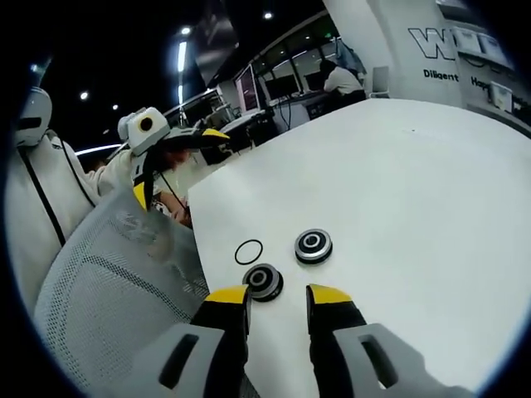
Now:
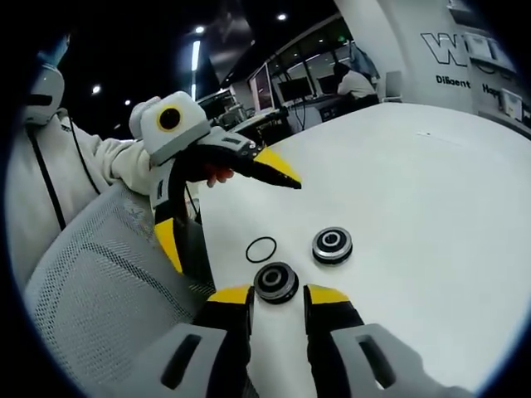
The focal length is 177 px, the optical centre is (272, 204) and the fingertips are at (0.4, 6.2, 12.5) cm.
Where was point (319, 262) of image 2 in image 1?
[302, 262]
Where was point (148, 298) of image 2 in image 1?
[147, 304]
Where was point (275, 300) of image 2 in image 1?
[261, 298]
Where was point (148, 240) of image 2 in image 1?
[144, 249]
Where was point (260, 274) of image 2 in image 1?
[248, 274]
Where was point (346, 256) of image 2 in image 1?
[326, 256]
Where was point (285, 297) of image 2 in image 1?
[271, 296]
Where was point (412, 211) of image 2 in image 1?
[393, 209]
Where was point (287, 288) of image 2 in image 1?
[272, 287]
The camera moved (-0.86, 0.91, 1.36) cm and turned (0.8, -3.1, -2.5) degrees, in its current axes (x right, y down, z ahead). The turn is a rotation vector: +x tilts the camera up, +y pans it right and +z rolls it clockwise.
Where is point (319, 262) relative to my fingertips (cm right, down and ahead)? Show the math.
Match in image 1: (302, 262)
Lens distortion: too large to triangulate
Estimated depth: about 16.9 cm
Right of the camera: about 4.9 cm
Down from the camera: about 5.9 cm
From the fingertips = (right, down, depth) - fingertips = (4.9, 5.9, 16.9) - (0.4, 6.2, 12.5) = (4.5, -0.3, 4.4) cm
Would closing now pinch that exact spot? no
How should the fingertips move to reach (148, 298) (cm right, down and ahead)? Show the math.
Match in image 1: (147, 304)
Lens distortion: too large to triangulate
Estimated depth: about 13.1 cm
Right of the camera: about -13.0 cm
Down from the camera: about 10.0 cm
From the fingertips = (right, down, depth) - fingertips = (-13.0, 10.0, 13.1) - (0.4, 6.2, 12.5) = (-13.4, 3.8, 0.6) cm
Would closing now pinch that exact spot? no
